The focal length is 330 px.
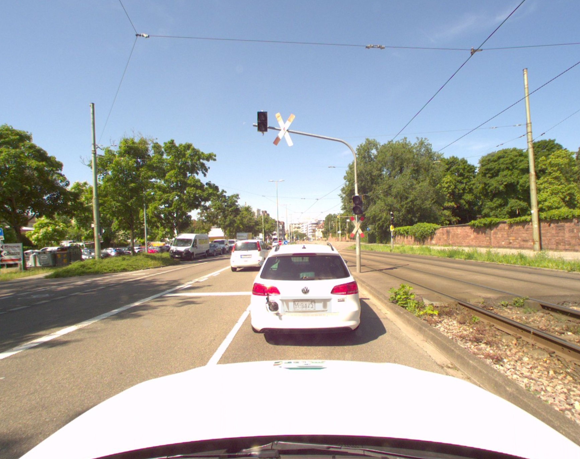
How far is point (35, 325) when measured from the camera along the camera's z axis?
625cm

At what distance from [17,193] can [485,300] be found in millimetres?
27590

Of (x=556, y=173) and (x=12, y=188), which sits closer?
(x=12, y=188)

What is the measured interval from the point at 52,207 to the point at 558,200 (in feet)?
263

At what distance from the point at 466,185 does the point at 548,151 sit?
24.4 metres

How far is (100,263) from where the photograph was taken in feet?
66.2

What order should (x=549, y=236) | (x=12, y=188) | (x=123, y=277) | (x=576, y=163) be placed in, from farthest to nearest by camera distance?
(x=576, y=163)
(x=12, y=188)
(x=549, y=236)
(x=123, y=277)

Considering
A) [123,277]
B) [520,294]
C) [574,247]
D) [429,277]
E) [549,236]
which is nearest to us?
[520,294]

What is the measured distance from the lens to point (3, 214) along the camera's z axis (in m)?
23.1

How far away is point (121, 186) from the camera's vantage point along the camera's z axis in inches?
920

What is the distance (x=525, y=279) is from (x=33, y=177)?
2686 cm

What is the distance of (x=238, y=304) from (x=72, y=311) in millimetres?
3778

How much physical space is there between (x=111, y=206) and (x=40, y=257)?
9.02 m

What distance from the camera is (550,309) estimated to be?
20.1ft

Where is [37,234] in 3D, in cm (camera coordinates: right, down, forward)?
(-3662, 71, 4780)

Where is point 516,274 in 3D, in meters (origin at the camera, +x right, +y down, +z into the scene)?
(7.25, 1.42, 10.27)

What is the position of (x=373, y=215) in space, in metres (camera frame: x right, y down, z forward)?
(14.04, -2.28, 54.30)

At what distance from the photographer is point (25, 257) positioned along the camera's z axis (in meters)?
23.6

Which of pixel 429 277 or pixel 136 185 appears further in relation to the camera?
pixel 136 185

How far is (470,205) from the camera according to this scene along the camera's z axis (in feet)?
244

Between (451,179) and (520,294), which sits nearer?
(520,294)

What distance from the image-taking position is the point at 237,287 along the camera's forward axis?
10513mm

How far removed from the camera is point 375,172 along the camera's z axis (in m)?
53.9
